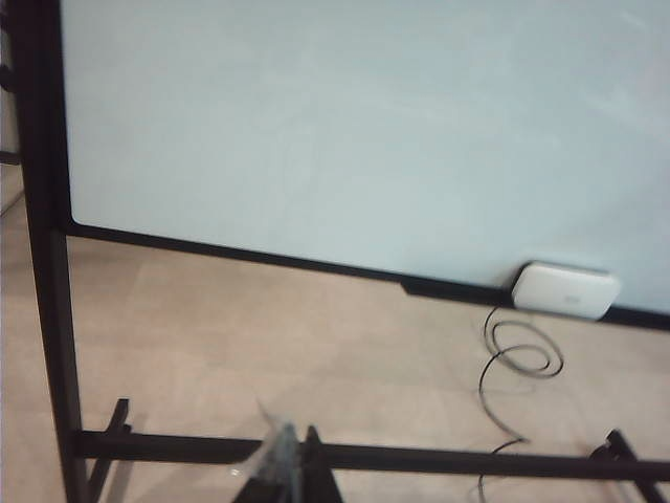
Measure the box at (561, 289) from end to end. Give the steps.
Physical size ~ 13.4 cm
Endpoints: (515, 283), (616, 298)
Apparent size = sqrt((616 - 515)**2 + (298 - 283)**2) = 102 px
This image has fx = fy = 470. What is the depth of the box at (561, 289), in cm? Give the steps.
Distance from the camera = focal length * physical size / apparent size = 470 * 13.4 / 102 = 61.7 cm
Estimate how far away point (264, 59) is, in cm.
43.4
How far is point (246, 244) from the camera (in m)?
0.542
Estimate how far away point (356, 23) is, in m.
0.424
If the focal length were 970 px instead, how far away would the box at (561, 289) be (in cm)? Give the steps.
Distance from the camera = focal length * physical size / apparent size = 970 * 13.4 / 102 = 127.4 cm
